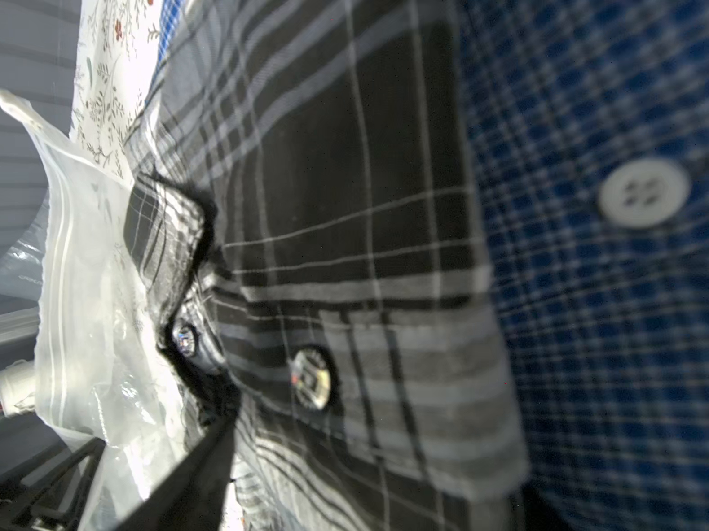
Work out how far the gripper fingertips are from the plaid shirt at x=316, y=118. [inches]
3.4 in
